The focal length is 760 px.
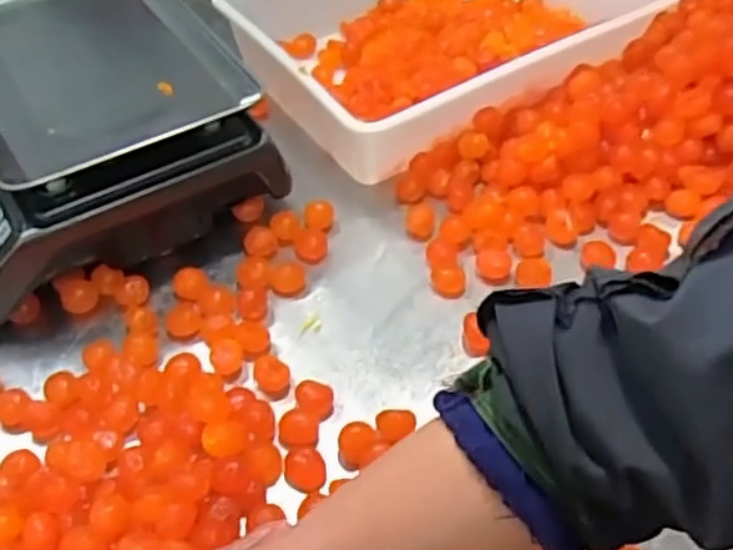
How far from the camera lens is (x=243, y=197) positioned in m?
0.707

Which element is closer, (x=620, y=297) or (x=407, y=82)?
(x=620, y=297)

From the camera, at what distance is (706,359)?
0.888 feet

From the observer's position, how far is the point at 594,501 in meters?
0.308

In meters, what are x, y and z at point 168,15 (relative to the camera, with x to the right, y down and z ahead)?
(-0.194, -0.251, 0.751)

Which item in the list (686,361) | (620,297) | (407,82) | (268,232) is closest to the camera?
(686,361)

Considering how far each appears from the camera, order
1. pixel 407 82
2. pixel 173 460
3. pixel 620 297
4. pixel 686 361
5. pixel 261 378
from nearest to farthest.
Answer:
pixel 686 361
pixel 620 297
pixel 173 460
pixel 261 378
pixel 407 82

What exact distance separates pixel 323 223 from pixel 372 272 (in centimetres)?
6.7

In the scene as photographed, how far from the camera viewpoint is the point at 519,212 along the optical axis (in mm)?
748

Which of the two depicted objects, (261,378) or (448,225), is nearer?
(261,378)

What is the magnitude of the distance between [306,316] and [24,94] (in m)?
0.312

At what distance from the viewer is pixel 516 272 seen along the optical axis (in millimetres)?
707

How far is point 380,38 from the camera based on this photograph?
3.062 ft

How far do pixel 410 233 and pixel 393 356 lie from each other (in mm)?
142

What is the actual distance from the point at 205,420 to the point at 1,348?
0.204 meters

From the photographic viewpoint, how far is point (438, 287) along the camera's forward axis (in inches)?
27.75

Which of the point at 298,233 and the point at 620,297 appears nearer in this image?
the point at 620,297

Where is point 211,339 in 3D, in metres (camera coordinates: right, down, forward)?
(-0.133, 0.056, 0.638)

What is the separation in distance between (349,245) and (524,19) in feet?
1.342

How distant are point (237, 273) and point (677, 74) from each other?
0.495 metres

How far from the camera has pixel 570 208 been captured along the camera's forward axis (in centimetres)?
76.3

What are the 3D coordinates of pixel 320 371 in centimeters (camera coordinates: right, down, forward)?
(-3.9, 8.3, 64.4)

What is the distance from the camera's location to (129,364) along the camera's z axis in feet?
2.004
